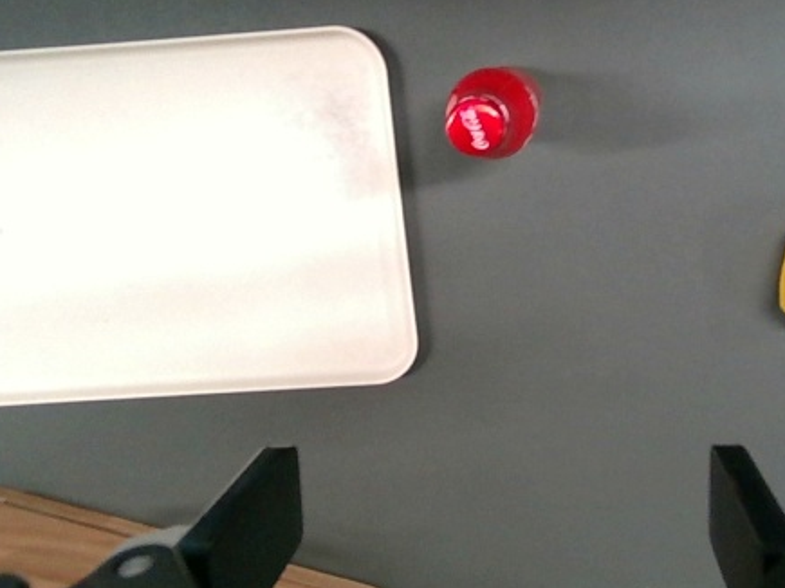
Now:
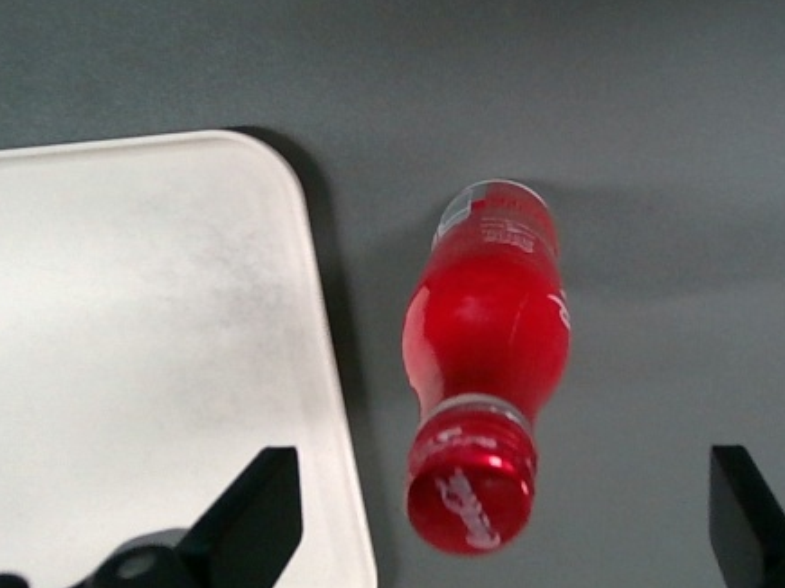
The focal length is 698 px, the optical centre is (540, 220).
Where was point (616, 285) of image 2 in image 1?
[582, 141]
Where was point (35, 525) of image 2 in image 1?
[198, 294]
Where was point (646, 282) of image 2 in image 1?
[602, 139]
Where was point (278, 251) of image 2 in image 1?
[368, 109]
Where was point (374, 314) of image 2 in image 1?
[425, 154]
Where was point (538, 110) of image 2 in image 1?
[533, 22]
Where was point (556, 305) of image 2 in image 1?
[529, 93]
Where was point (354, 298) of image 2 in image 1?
[413, 143]
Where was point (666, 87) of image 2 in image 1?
[614, 10]
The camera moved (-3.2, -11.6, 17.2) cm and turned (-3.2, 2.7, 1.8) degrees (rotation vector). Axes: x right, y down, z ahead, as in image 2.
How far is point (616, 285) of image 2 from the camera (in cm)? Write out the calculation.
Same point in image 1: (582, 141)
Lens distortion: small
With the camera's turn undone = (582, 141) rotated by (3.2, -2.7, -1.8) degrees = (546, 101)
Disparity in y = 101 - 285 = -184 px
Pixels from centre = 101 - 220 = -119 px
Depth = (focal length · move down - pixels from centre · move ahead) / disparity = (698 · (-11.6) - (-119) · 17.2) / (-184) = (-8096.8 - (-2046.8)) / (-184) = -6050 / (-184) = 32.9 cm
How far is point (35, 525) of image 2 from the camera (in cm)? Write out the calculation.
Same point in image 1: (198, 294)
Lens distortion: small
With the camera's turn undone = (198, 294) rotated by (3.2, -2.7, -1.8) degrees = (160, 268)
Disparity in y = 268 - 525 = -257 px
Pixels from centre = 268 - 220 = 48 px
Depth = (focal length · move down - pixels from centre · move ahead) / disparity = (698 · (-11.6) - 48 · 17.2) / (-257) = (-8096.8 - 825.6) / (-257) = -8922.4 / (-257) = 34.7 cm
